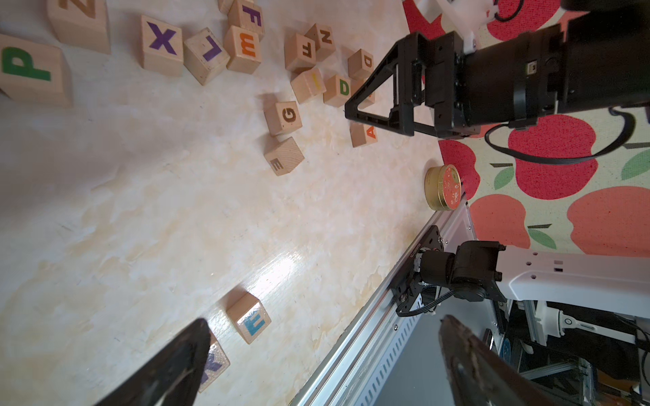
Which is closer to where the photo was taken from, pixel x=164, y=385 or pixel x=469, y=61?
pixel x=164, y=385
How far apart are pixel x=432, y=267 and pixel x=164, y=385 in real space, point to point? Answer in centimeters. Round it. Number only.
45
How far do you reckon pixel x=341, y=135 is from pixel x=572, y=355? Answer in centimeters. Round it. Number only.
146
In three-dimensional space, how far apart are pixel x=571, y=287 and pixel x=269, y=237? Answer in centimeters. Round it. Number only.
39
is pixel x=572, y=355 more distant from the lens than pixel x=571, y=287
yes
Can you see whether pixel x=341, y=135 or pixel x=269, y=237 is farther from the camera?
pixel x=341, y=135
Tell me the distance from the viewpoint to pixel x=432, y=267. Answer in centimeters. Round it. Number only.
43
